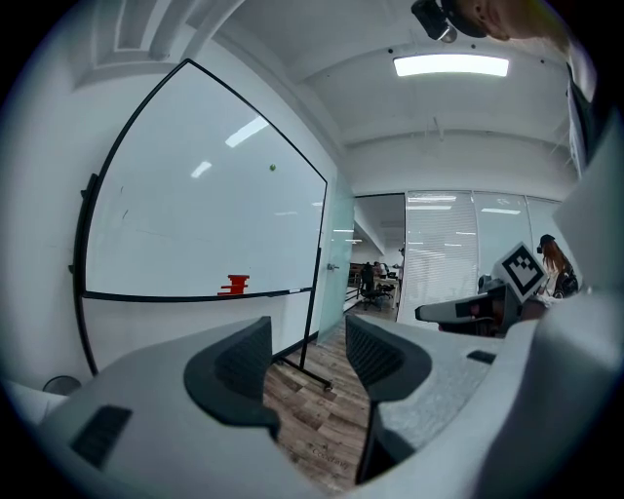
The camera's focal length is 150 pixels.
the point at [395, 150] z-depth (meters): 2.270
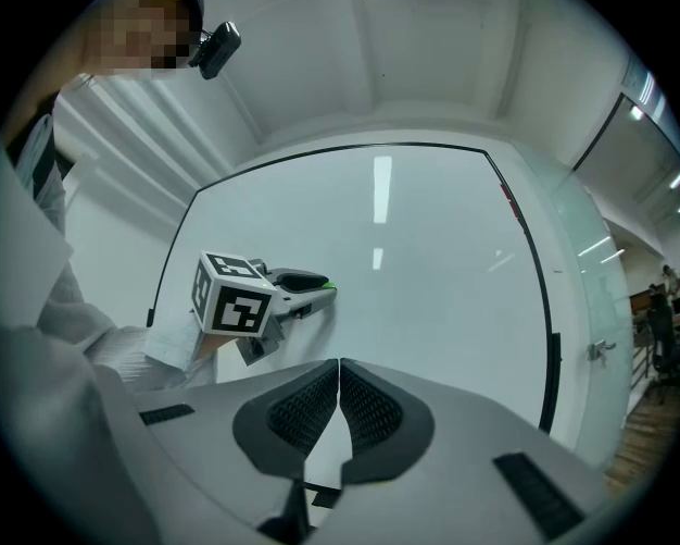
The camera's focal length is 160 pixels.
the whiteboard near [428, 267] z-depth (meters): 0.292
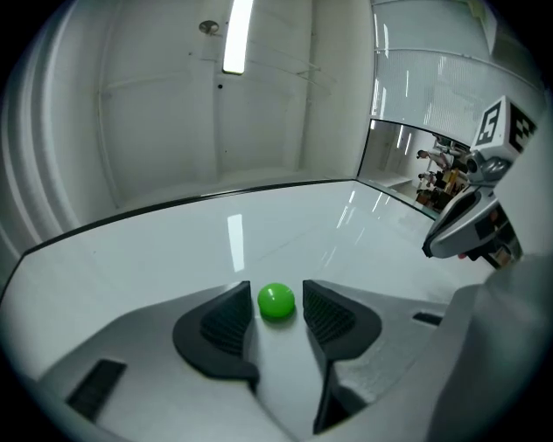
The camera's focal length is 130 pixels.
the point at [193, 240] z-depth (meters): 0.155
